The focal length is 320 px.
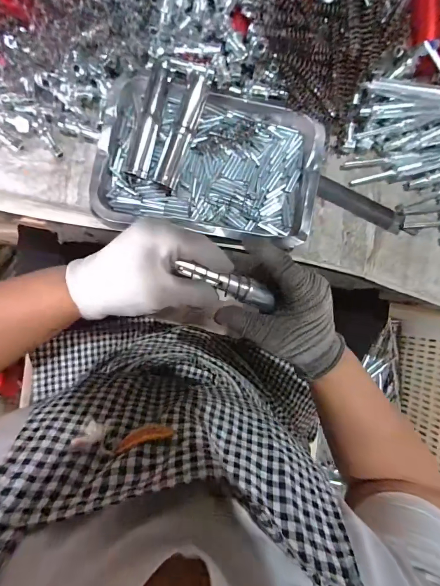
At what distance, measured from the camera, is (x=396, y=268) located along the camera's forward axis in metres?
0.412

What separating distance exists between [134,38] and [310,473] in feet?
1.611

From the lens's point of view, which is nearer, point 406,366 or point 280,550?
point 280,550

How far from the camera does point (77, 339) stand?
49.1 centimetres

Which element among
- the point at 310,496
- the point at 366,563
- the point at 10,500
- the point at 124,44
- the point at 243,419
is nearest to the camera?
the point at 10,500

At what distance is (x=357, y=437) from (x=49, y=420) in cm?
30.0

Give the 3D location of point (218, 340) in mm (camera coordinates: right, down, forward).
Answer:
(-2, 76, 515)

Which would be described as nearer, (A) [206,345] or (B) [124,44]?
(B) [124,44]

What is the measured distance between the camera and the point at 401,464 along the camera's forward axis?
1.082 feet

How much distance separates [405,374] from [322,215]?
77.5cm

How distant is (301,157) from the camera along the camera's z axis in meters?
0.403

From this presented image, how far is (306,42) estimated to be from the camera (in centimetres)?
35.6

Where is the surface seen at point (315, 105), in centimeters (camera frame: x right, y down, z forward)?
(11.3, -22.1, 37.9)

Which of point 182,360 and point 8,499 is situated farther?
point 182,360

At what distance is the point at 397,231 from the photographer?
16.32 inches

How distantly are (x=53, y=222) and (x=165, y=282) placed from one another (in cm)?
21.1

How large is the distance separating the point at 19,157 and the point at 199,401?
35.7cm

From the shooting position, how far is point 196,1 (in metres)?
0.357

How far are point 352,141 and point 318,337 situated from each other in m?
0.272

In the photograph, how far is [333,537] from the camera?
0.214 m

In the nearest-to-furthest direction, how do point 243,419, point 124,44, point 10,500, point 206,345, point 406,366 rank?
point 10,500, point 243,419, point 124,44, point 206,345, point 406,366

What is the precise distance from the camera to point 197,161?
398mm

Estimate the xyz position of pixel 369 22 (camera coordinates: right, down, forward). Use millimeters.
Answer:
(158, -287, 340)
